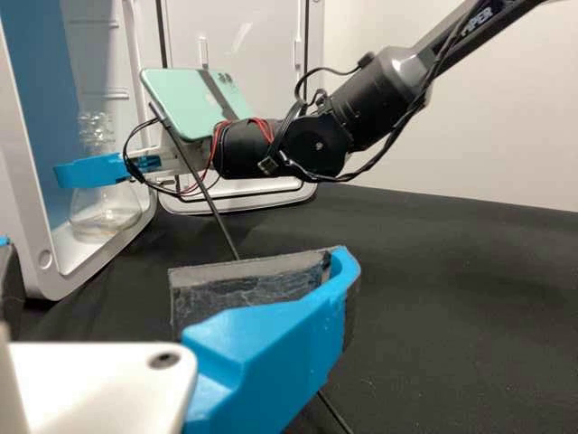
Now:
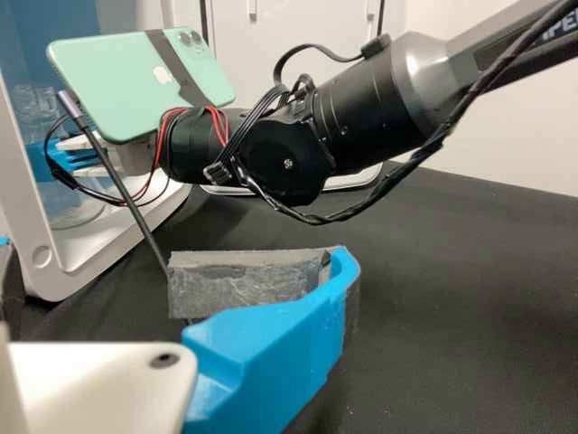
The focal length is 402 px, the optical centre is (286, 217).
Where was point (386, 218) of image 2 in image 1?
[326, 222]
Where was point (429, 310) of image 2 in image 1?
[365, 280]
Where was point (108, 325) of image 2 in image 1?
[105, 316]
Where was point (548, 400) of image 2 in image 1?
[452, 325]
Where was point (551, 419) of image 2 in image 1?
[455, 335]
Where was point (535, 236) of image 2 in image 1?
[438, 226]
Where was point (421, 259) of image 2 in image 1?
[355, 248]
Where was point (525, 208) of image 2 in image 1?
[430, 208]
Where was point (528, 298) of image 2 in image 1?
[436, 266]
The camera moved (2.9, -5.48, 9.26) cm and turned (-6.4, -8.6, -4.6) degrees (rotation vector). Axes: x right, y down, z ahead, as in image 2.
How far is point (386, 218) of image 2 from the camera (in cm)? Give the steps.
Match in image 1: (326, 222)
Lens distortion: small
Corrected for the turn = (326, 222) rotated by (6.4, 8.6, 4.6) degrees = (390, 182)
Disparity in y = 182 - 218 = -36 px
Pixels from centre = 182 - 217 = -35 px
Depth = (focal length * move down - pixels from centre * move ahead) / disparity = (402 * (-5.48) - (-35) * 9.26) / (-36) = (-2202.96 - (-324.1)) / (-36) = -1878.86 / (-36) = 52.2 cm
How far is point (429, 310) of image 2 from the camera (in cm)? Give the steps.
Match in image 1: (365, 280)
Lens distortion: small
Corrected for the turn = (365, 280) rotated by (6.4, 8.6, 4.6) degrees = (425, 245)
Disparity in y = 245 - 310 = -65 px
Pixels from centre = 245 - 217 = 28 px
Depth = (focal length * move down - pixels from centre * move ahead) / disparity = (402 * (-5.48) - 28 * 9.26) / (-65) = (-2202.96 - 259.28) / (-65) = -2462.24 / (-65) = 37.9 cm
